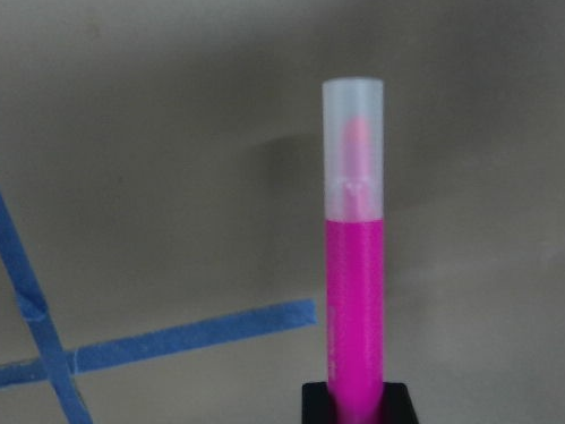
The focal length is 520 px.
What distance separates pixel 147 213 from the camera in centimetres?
18.5

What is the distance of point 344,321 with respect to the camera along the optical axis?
0.449 feet

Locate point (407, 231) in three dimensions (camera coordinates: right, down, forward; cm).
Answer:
(4.1, 0.7, 17.1)

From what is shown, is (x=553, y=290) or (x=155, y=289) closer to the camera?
(x=553, y=290)

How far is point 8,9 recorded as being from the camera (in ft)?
0.585

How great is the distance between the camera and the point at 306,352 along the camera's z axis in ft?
0.610

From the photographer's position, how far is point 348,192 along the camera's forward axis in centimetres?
13.5

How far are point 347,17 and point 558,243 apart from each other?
3.83 inches

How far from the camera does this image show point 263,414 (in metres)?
0.194

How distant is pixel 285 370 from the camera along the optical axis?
0.620 ft

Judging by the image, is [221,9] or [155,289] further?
[155,289]

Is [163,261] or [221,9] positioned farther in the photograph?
[163,261]

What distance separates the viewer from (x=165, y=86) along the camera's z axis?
0.175 m

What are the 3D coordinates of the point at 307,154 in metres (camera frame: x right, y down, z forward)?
(0.008, -0.019, 0.171)

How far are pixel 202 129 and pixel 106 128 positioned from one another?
0.033m

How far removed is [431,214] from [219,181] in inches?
2.81

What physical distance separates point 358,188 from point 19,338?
150mm

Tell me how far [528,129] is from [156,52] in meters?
0.119

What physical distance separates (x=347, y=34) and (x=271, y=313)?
0.096 meters

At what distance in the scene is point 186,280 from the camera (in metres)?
0.188

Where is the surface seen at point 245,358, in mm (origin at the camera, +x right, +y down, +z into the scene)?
(-14, 53, 191)
